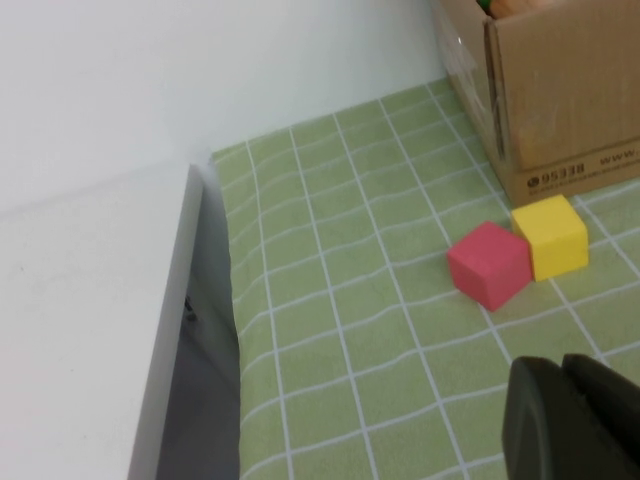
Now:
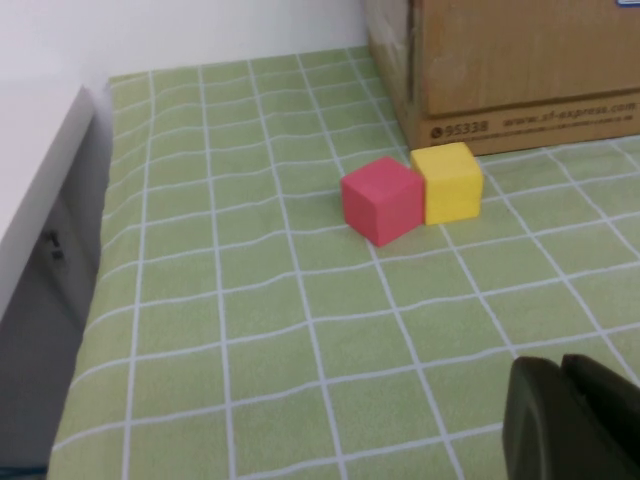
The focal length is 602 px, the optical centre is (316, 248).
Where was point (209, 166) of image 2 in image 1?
[318, 239]
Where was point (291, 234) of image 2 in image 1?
[406, 307]
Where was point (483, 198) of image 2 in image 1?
[590, 245]
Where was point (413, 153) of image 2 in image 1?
[513, 213]
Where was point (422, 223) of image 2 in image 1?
[532, 280]
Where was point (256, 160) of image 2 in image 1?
[359, 227]
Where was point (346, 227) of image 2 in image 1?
[457, 292]
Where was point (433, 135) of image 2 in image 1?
[530, 184]
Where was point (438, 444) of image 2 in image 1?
out of view
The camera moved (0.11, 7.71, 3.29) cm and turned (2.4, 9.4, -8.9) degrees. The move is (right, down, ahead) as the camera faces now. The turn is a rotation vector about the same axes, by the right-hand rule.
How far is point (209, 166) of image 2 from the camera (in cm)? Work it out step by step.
In image 1: (318, 239)
Lens distortion: small
Without the rotation = (318, 239) rotated by (-2.4, -9.4, 8.9) degrees = (218, 257)
Parallax in y = 257 - 166 = 91 px
Pixels from centre = 257 - 248 = 9 px
Depth = (focal length * move down - pixels from centre * move ahead) / parallax = (602 * 7.71 - 9 * 3.29) / 91 = (4641.42 - 29.61) / 91 = 4611.81 / 91 = 50.7 cm
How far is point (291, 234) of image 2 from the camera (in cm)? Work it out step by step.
In image 1: (406, 307)
Lens distortion: small
Without the rotation = (406, 307) rotated by (-2.4, -9.4, 8.9) degrees = (295, 337)
Parallax in y = 337 - 234 = 103 px
Pixels from centre = 337 - 248 = 89 px
Depth = (focal length * move down - pixels from centre * move ahead) / parallax = (602 * 7.71 - 89 * 3.29) / 103 = (4641.42 - 292.81) / 103 = 4348.61 / 103 = 42.2 cm
